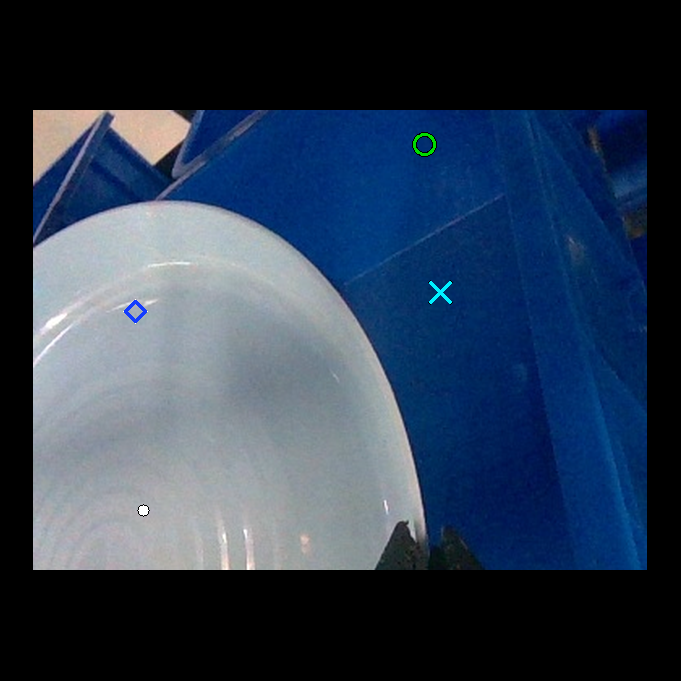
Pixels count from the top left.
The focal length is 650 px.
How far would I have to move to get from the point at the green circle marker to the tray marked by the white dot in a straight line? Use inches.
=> 14.7 inches.
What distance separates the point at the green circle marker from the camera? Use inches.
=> 18.5 inches.
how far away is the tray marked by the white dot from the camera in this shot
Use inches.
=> 6.4 inches.
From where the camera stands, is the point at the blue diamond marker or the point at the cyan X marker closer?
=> The point at the blue diamond marker.
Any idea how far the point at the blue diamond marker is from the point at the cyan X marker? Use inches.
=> 13.5 inches.
